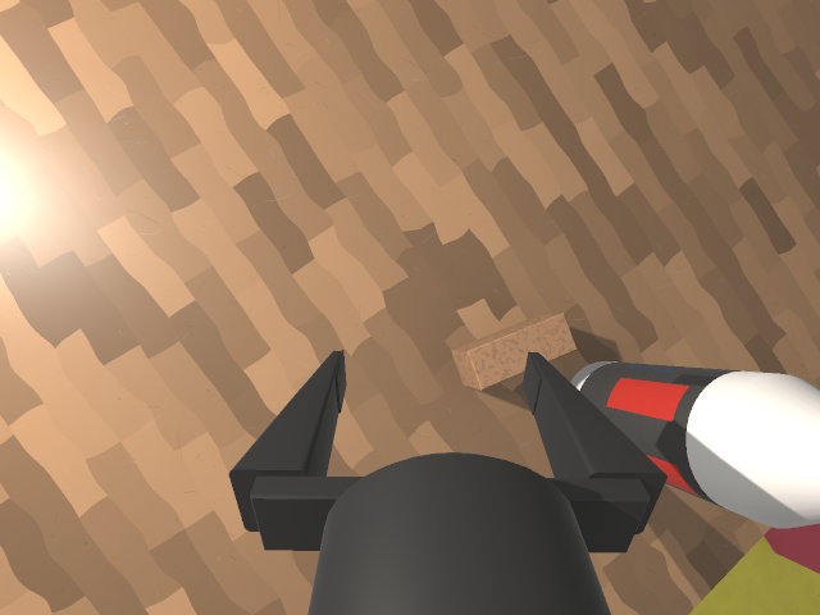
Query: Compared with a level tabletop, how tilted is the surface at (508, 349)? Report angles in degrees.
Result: 0
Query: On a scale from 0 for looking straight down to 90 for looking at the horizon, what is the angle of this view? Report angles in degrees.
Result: 12
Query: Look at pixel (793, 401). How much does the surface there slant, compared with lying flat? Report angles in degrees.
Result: 60
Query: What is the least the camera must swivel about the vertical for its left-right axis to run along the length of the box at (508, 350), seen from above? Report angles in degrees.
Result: 21
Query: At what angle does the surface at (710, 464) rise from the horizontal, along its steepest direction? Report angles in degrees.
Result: 90
